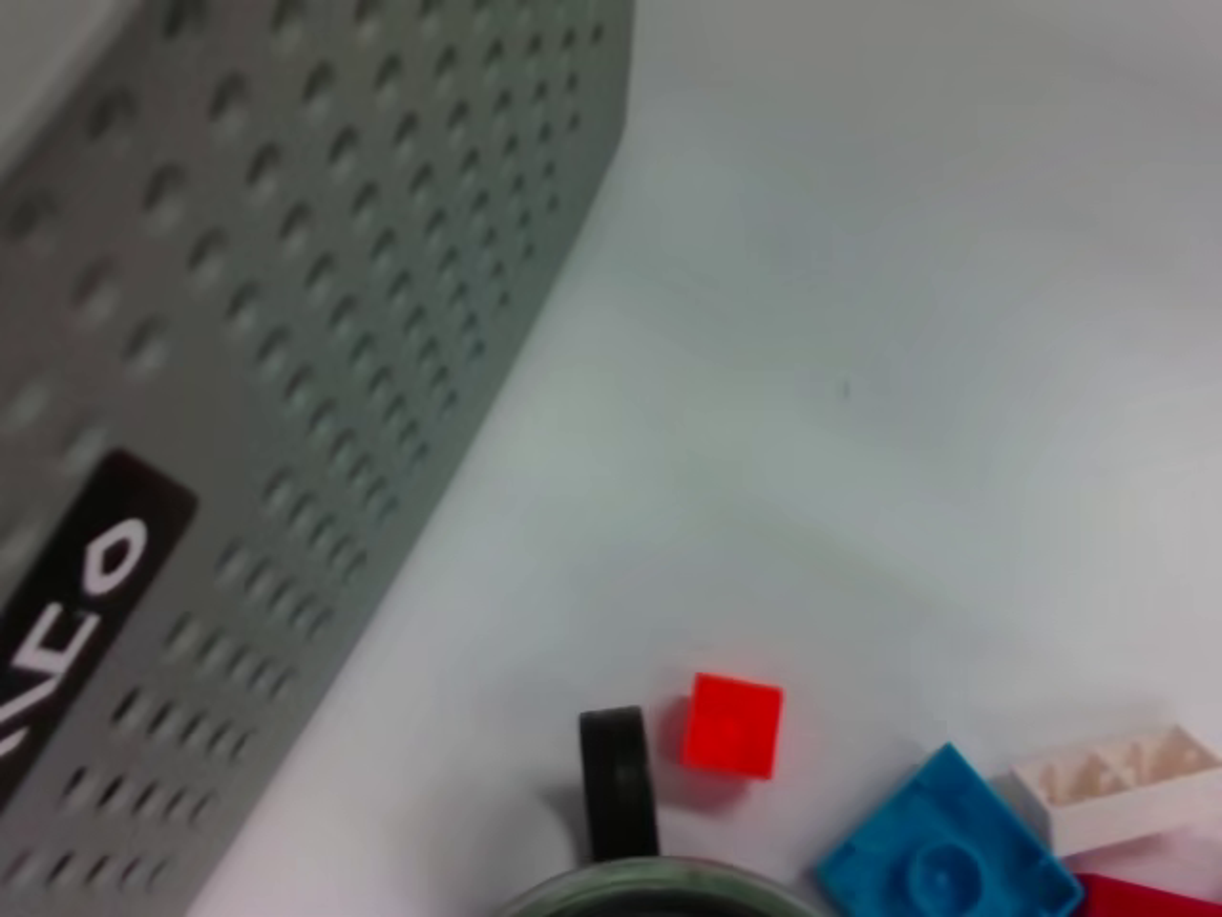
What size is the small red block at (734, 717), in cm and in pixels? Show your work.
Real size ≈ 1.6 cm
Edges: (725, 773), (741, 681)
Apparent size = √((741 − 725)² + (773 − 681)²) = 93 px
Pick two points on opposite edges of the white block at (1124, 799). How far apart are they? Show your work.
Real size ≈ 1.7 cm
Edges: (1110, 742), (1134, 837)
Apparent size = √((1134 − 1110)² + (837 − 742)²) = 98 px
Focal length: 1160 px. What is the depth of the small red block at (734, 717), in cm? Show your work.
Distance = focal length × real size ÷ apparent size = 1160 × 1.6 ÷ 93 = 20.0 cm
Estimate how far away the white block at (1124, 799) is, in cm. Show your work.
Distance = focal length × real size ÷ apparent size = 1160 × 1.7 ÷ 98 = 20.1 cm
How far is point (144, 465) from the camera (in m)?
0.116
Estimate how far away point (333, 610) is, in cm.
18.3
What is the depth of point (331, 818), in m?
0.206
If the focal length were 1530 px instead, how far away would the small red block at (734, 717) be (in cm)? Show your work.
Distance = focal length × real size ÷ apparent size = 1530 × 1.6 ÷ 93 = 26.3 cm
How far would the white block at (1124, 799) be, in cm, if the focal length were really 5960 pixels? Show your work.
Distance = focal length × real size ÷ apparent size = 5960 × 1.7 ÷ 98 = 103.4 cm
